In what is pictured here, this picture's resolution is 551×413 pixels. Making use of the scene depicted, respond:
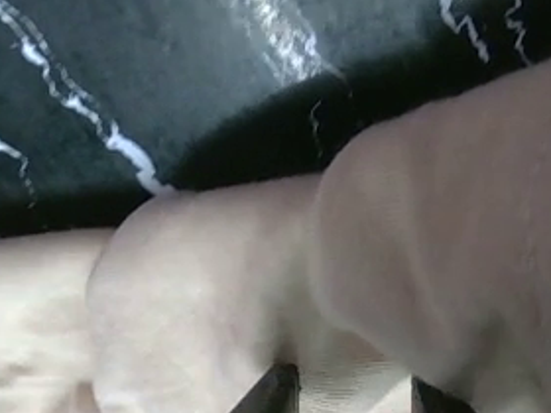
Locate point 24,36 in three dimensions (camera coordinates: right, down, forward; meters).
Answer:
(-0.048, -0.032, 0.157)

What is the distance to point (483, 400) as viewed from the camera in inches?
4.36

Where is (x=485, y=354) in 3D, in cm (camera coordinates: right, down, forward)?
(3.0, 2.1, 10.5)

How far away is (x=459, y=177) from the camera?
10.0 centimetres

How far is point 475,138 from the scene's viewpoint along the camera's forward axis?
99 mm

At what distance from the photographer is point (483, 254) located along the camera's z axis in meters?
0.098

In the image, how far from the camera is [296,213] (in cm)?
13.1

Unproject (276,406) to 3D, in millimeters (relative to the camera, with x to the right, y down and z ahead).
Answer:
(0, 31, 117)

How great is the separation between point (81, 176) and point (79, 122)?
0.66 inches

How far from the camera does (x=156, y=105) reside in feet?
0.501

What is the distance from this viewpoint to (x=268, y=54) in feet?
0.432

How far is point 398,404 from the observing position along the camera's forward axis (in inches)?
6.62

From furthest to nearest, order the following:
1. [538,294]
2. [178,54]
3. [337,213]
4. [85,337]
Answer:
[85,337] > [178,54] > [337,213] > [538,294]

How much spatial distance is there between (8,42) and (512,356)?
0.379 ft

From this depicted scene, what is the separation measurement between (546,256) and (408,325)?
30 mm

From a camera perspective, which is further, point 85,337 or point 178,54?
point 85,337

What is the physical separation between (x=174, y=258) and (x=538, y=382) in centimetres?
7.8

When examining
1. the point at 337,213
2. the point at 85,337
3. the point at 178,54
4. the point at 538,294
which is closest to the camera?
the point at 538,294

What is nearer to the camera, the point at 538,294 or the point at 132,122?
the point at 538,294

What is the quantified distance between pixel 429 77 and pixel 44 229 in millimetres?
120

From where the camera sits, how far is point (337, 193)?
11.5 cm

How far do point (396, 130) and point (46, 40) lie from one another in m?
0.079
